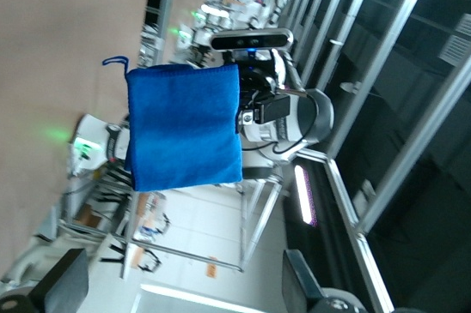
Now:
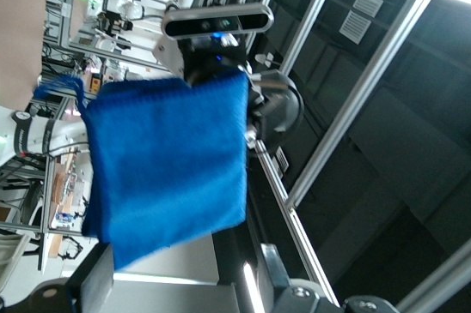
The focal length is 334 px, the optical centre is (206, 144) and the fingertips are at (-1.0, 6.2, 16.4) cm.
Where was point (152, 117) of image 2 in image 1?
[168, 86]
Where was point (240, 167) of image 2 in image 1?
[231, 132]
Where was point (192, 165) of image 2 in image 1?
[192, 121]
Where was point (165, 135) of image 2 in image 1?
[176, 99]
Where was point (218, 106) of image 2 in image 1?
[212, 84]
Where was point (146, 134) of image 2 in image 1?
[163, 96]
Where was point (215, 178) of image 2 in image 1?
[208, 134]
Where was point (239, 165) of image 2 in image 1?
[230, 131]
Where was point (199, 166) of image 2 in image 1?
[197, 123]
